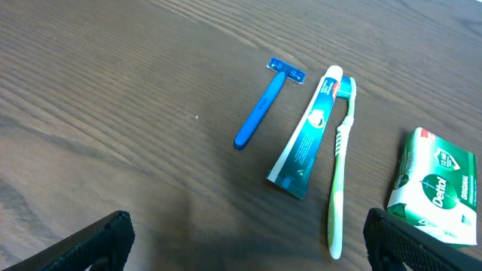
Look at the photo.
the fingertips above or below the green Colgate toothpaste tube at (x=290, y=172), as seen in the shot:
below
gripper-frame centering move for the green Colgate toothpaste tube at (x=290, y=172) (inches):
right by 1.5; down by 1.6
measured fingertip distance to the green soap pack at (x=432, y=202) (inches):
6.6
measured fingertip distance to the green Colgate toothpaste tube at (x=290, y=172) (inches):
4.3
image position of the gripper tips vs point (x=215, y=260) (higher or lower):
higher
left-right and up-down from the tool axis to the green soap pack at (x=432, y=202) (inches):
right by 5.6; down by 2.1
